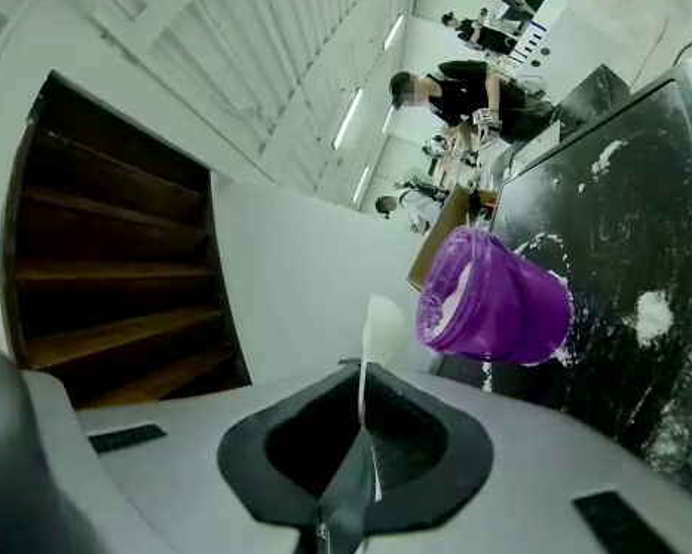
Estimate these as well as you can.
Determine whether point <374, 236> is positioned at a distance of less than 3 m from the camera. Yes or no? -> yes
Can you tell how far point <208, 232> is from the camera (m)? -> 1.47 m
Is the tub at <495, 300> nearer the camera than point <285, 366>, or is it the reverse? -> the tub at <495, 300>
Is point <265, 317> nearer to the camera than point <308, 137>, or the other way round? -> point <265, 317>
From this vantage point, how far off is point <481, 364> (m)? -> 0.36 m
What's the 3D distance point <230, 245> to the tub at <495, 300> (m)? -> 1.68 m
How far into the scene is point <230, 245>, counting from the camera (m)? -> 1.54 m
